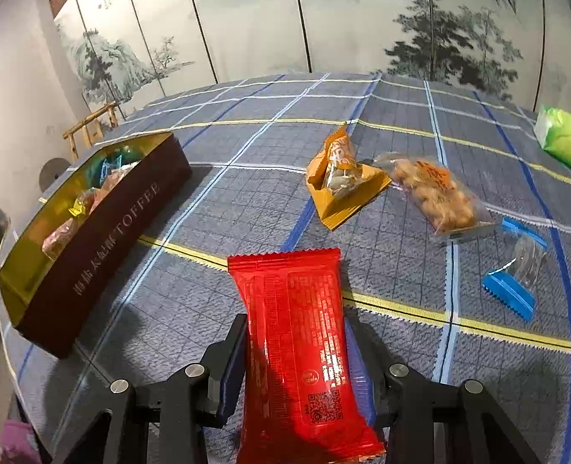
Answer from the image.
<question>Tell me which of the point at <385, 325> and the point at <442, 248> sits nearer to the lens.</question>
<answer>Of the two, the point at <385, 325> and the point at <442, 248>, the one nearest the camera is the point at <385, 325>.</answer>
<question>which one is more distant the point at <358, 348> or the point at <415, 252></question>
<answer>Of the point at <358, 348> and the point at <415, 252>, the one with the larger depth is the point at <415, 252>.</answer>
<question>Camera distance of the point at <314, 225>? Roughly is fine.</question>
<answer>The range from the camera to the point at <314, 225> is 7 inches.</answer>
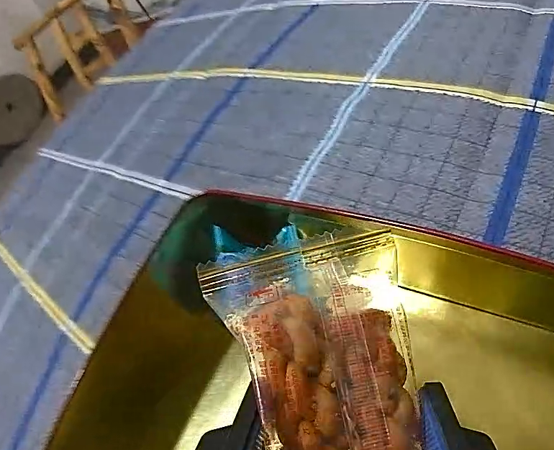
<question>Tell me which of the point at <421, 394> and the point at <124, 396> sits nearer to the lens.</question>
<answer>Of the two, the point at <421, 394> and the point at <124, 396>, the one nearest the camera is the point at <421, 394>.</answer>
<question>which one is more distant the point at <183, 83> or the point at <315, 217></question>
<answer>Of the point at <183, 83> and the point at <315, 217>, the one with the larger depth is the point at <183, 83>.</answer>
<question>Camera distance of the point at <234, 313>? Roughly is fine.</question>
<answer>The range from the camera to the point at <234, 313> is 5 inches.</answer>
